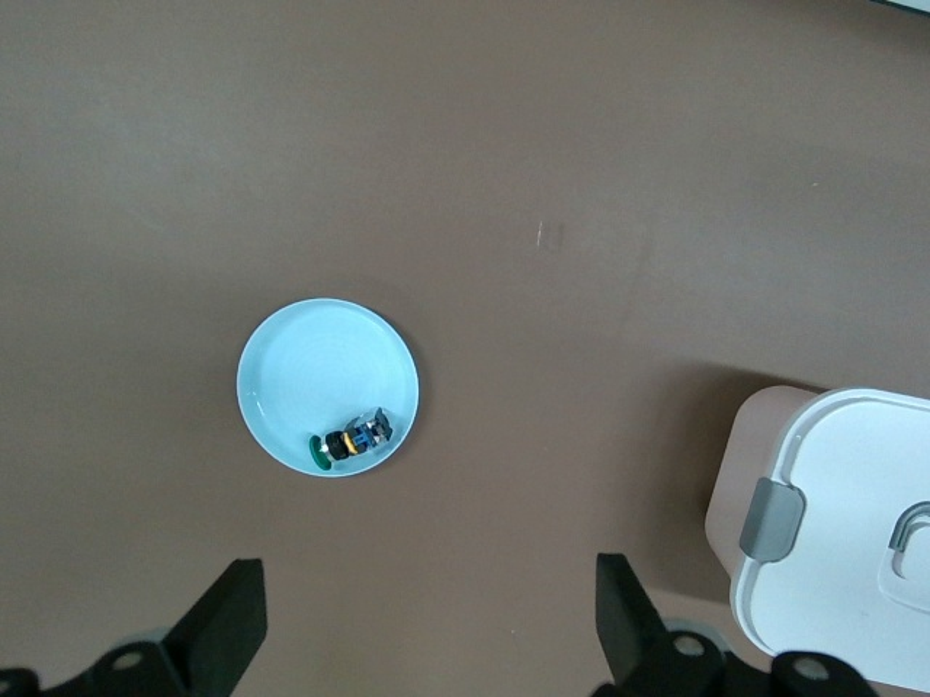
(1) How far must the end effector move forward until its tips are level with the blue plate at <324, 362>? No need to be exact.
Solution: 17 inches
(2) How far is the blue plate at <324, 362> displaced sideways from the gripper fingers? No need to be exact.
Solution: left by 6 inches
